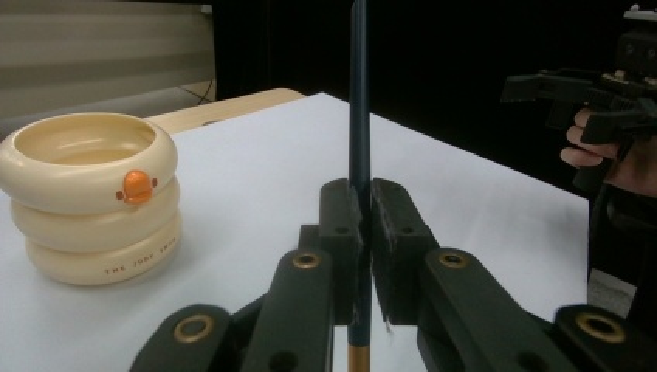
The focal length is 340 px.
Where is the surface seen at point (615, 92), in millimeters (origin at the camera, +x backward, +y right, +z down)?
(-298, 257, -84)

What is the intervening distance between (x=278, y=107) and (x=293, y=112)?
0.098 feet

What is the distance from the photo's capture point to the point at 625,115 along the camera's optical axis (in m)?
0.238

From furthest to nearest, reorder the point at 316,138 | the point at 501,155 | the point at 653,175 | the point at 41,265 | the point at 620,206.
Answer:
1. the point at 501,155
2. the point at 316,138
3. the point at 620,206
4. the point at 653,175
5. the point at 41,265

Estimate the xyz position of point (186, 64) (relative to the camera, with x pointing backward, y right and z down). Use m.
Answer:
(-1.696, -0.720, -0.618)

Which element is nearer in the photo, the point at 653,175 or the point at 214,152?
the point at 653,175

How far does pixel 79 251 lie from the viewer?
0.716ft

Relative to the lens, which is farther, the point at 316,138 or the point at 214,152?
the point at 316,138

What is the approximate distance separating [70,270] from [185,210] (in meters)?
0.112

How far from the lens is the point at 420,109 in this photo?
3.933 feet

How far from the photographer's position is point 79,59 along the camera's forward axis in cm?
128.1

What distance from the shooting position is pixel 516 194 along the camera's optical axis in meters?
0.473

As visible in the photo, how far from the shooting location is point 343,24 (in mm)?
1291

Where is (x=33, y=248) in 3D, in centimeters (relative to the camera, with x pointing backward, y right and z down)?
(-22.6, -20.1, 4.3)

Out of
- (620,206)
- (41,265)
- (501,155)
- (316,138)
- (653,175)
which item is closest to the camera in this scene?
(41,265)

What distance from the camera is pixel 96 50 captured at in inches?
51.92

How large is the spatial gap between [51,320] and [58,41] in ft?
4.606

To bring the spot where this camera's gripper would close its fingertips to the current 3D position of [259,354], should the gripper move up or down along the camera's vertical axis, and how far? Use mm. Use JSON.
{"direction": "down", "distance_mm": 17}

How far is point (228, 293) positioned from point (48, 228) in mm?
123

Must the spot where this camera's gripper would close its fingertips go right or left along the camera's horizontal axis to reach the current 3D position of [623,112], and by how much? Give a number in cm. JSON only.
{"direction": "right", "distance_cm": 20.8}

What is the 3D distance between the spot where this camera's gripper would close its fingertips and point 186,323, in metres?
0.067

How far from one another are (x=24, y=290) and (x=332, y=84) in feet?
4.296

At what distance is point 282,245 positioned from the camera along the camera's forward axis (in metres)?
0.311

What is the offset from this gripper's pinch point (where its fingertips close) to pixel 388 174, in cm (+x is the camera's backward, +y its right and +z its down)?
(-34.5, 7.1, -2.3)

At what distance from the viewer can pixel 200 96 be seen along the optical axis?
2.041 metres

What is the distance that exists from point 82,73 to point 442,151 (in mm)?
1435

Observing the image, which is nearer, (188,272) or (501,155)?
(188,272)
